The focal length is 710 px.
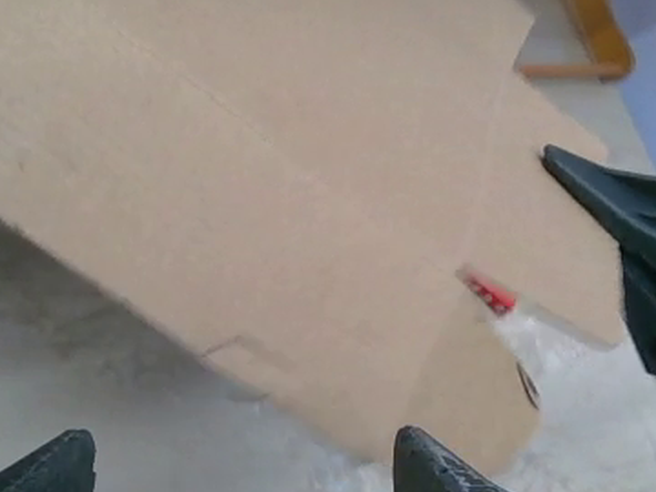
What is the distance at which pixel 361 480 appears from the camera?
451 millimetres

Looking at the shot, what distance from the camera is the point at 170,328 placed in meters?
0.16

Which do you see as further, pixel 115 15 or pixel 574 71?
pixel 574 71

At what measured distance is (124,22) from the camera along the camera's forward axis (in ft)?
0.62

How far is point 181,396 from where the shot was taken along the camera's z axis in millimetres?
408

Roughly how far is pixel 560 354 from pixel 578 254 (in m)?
0.40

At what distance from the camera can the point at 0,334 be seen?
36.7 cm

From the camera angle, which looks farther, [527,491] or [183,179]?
[527,491]

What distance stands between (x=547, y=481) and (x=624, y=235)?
341 millimetres

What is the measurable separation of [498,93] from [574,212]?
0.216 ft

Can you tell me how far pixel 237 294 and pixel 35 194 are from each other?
0.05 metres

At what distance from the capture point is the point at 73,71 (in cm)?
17.4

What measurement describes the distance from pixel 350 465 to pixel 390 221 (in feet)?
0.97

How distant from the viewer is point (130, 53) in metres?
0.18

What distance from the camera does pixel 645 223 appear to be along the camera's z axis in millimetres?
270

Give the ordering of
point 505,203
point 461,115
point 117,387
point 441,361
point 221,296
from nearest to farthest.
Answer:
point 221,296 < point 441,361 < point 505,203 < point 461,115 < point 117,387

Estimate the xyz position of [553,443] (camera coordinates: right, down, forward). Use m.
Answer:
(0.180, 0.158, 0.563)

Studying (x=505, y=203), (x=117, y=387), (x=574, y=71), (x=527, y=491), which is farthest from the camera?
(x=574, y=71)

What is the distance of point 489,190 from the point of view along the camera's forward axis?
238mm

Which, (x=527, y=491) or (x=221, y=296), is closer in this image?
(x=221, y=296)

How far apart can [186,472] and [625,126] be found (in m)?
0.67

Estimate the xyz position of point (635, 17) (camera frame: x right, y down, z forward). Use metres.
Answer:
(0.364, -0.269, 0.898)

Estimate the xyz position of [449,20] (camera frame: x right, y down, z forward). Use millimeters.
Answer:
(52, -97, 326)
